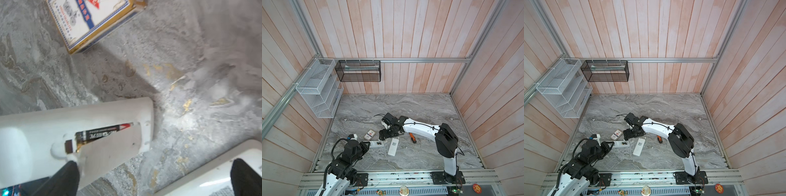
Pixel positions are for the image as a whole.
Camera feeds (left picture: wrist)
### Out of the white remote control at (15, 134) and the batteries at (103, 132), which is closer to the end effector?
The batteries is the closer one.

